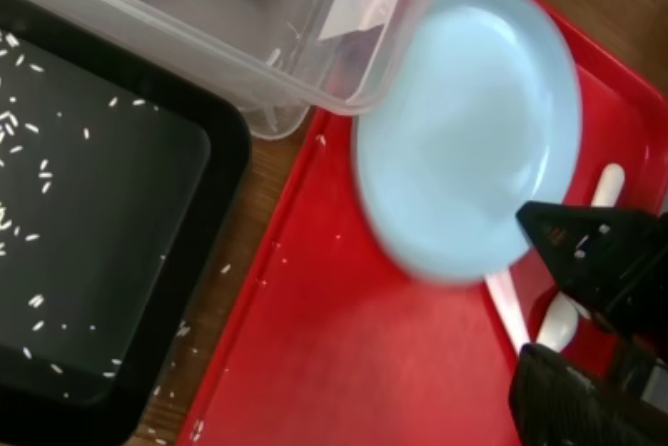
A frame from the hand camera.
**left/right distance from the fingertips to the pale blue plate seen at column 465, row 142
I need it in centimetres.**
Close to 14.3 centimetres to the right.

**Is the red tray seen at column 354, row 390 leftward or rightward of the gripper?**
Should be right.

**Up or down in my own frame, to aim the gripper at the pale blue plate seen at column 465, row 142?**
Go down.

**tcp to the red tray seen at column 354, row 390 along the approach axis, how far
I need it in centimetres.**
About 18.2 centimetres.

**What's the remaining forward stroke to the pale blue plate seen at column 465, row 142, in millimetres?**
Still 270 millimetres.

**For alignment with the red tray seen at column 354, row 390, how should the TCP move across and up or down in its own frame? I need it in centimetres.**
Move the gripper 6.5 centimetres to the right and 20.1 centimetres down.

